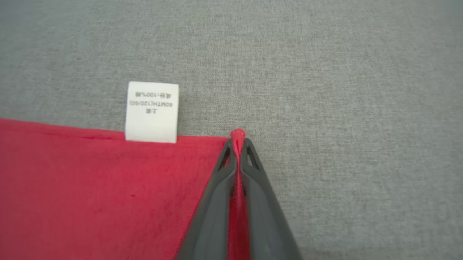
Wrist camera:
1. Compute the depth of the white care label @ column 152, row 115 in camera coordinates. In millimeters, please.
~99 mm
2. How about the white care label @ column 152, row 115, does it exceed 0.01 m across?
Yes
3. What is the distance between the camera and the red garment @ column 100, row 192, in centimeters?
~9.2 cm
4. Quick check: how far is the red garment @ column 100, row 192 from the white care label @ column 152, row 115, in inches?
~1.9 in
